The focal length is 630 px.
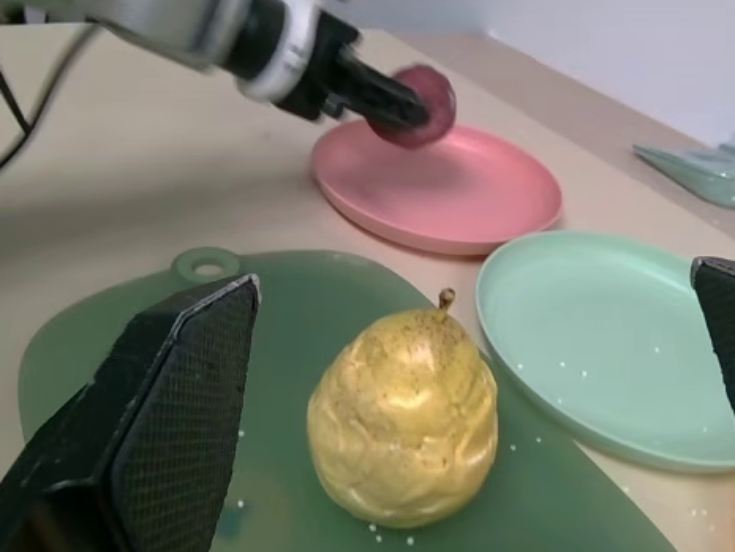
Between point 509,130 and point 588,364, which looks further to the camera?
point 509,130

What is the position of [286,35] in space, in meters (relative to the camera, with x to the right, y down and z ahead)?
(-0.044, -0.132, 0.342)

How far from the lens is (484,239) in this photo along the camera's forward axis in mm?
405

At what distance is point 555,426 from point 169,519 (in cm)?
26.3

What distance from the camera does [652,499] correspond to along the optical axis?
27.5 centimetres

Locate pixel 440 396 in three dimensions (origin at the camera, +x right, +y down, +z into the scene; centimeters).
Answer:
(2.5, 4.1, 21.4)

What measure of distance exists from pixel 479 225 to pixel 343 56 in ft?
0.507

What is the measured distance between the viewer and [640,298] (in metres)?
0.394

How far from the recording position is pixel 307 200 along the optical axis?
44.7 centimetres

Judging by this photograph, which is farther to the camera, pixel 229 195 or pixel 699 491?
pixel 229 195

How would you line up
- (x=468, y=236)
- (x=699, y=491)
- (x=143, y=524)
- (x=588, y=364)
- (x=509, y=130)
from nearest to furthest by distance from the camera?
(x=143, y=524)
(x=699, y=491)
(x=588, y=364)
(x=468, y=236)
(x=509, y=130)

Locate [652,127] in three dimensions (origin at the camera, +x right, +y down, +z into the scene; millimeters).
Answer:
(330, -173, 694)

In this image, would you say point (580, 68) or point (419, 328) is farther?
point (580, 68)

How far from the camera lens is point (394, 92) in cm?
39.9

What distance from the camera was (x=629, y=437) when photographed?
0.296 meters

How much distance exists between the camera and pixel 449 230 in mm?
435

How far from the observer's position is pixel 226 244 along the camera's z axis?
0.390 metres

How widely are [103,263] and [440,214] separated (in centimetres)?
22.5

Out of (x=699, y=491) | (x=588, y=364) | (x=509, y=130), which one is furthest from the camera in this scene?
(x=509, y=130)

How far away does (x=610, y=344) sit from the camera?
357 millimetres

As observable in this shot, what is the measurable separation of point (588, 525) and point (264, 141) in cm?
37.7

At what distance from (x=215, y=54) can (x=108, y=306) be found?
0.142m

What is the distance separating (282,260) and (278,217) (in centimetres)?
5.1
